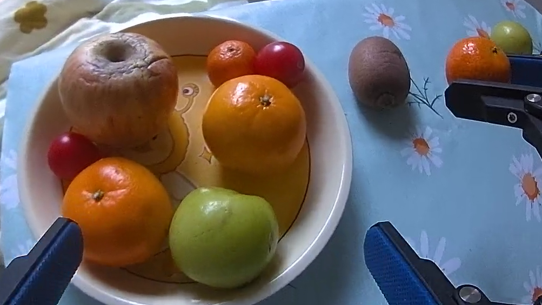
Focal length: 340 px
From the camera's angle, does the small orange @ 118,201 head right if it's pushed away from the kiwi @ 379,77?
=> no
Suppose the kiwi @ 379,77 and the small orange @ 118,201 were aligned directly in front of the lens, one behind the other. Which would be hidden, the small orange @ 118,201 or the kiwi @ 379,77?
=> the kiwi
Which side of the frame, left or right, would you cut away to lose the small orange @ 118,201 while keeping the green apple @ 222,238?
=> left
